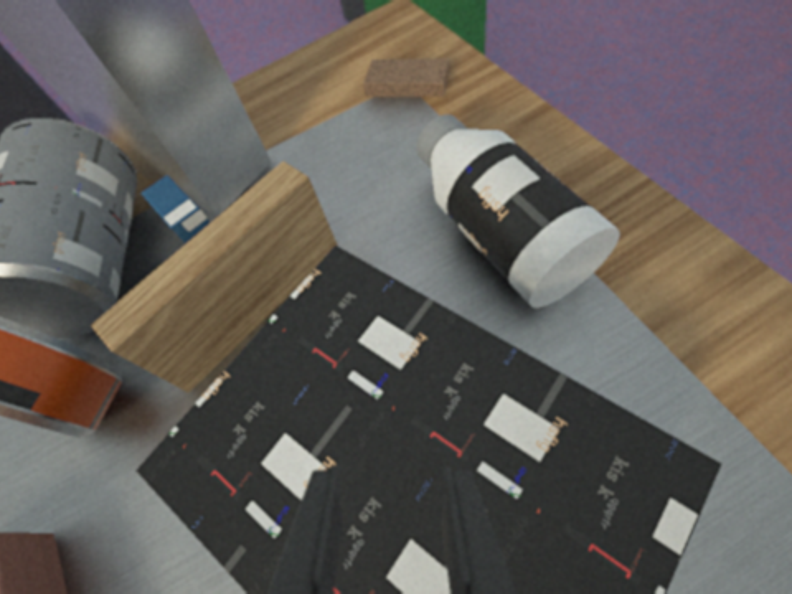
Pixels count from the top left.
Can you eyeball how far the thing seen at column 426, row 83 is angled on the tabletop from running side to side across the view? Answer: 12°
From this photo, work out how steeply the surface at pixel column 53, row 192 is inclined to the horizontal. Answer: 41°
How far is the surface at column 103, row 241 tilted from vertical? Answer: 4°
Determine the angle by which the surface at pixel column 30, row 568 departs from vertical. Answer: 0°
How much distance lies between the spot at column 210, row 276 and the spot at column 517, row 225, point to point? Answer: 14cm
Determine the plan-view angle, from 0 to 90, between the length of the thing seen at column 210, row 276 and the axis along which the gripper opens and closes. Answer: 48°
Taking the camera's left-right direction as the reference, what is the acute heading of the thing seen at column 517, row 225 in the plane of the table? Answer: 59°
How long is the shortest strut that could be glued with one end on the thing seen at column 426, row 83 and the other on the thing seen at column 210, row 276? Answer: 13cm
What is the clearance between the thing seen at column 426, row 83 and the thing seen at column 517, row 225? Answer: 6cm
